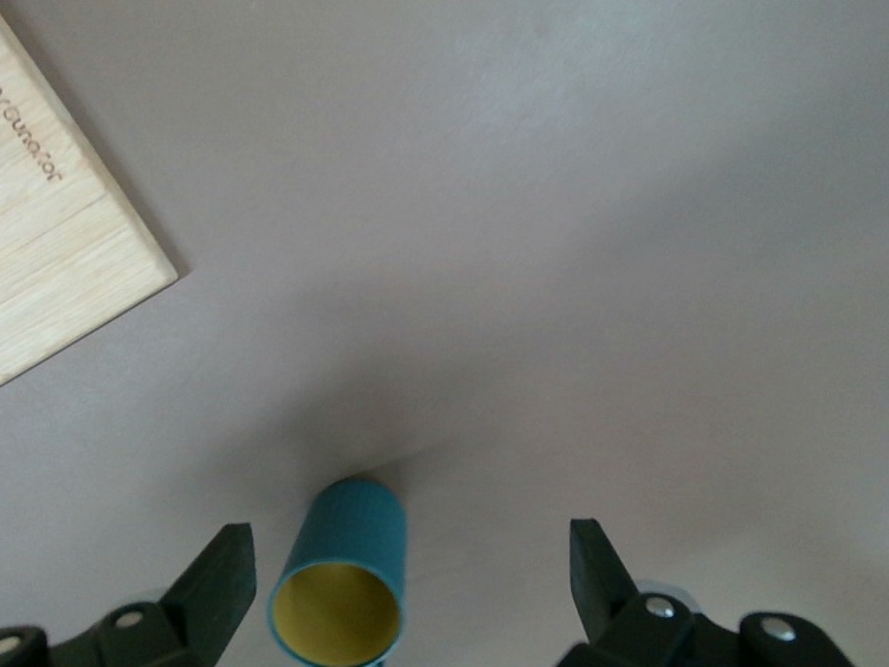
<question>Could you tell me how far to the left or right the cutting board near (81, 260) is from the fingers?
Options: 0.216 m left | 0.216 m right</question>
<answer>0.216 m left</answer>
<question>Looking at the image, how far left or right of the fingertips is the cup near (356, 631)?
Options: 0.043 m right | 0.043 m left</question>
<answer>0.043 m left</answer>
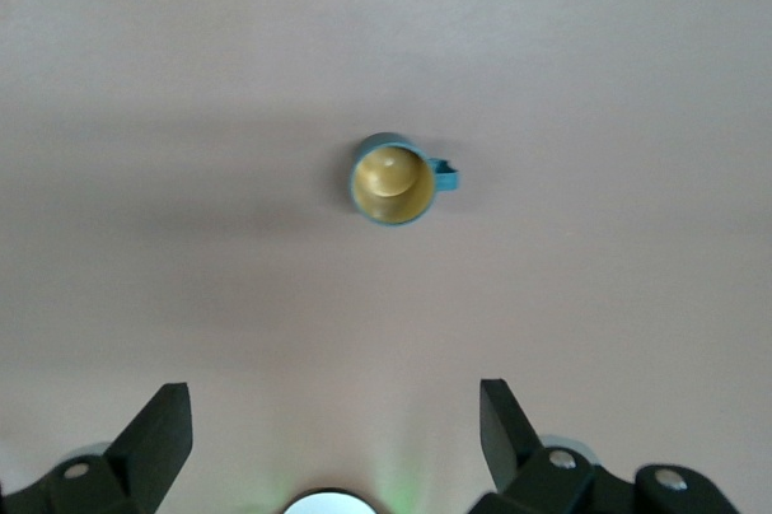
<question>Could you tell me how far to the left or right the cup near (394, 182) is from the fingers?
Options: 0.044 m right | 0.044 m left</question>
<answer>0.044 m right</answer>
